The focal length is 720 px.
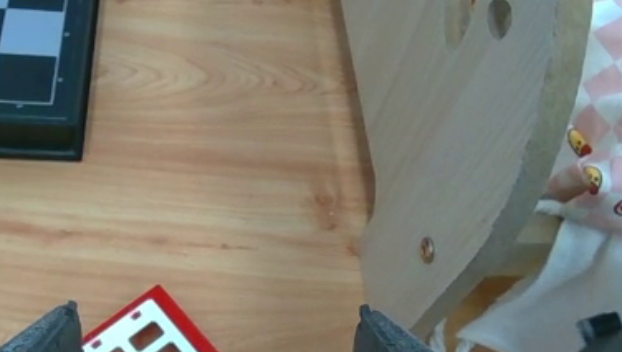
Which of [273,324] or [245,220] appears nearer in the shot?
[273,324]

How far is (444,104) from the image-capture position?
312 mm

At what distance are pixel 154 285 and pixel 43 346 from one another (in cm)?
29.2

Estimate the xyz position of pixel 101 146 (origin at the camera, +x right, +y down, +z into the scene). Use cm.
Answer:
(-13.1, -1.9, 43.8)

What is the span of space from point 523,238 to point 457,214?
35 millimetres

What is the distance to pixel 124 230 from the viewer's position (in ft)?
1.345

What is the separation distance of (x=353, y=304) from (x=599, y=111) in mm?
166

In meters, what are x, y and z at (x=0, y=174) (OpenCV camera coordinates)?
(-0.187, -0.001, 0.414)

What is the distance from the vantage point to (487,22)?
0.903 ft

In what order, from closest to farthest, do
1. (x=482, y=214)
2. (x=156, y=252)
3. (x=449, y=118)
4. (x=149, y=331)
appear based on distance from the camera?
(x=482, y=214)
(x=449, y=118)
(x=149, y=331)
(x=156, y=252)

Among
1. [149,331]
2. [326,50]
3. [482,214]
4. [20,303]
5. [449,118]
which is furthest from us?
[326,50]

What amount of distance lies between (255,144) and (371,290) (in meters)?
0.122

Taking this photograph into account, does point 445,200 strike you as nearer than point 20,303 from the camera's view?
Yes

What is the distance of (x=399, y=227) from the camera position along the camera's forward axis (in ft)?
1.193

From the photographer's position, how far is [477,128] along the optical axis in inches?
11.10

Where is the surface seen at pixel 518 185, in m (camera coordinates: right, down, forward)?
(0.070, 0.004, 0.255)

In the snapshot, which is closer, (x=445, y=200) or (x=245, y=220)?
(x=445, y=200)

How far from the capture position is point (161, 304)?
1.170 ft

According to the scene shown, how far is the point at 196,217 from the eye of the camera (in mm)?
424

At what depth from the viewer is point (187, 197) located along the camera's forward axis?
430mm

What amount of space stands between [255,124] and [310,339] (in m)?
0.148

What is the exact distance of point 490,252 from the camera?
28.0cm

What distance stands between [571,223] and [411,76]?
3.89 inches
